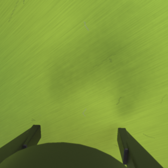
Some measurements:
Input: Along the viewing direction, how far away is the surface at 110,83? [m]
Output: 0.122 m
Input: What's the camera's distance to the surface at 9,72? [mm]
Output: 140 mm
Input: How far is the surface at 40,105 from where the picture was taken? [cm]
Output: 15.3 cm
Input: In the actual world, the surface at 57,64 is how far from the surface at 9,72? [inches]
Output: 1.9 in
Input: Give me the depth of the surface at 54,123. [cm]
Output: 16.2 cm
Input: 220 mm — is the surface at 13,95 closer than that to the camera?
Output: yes
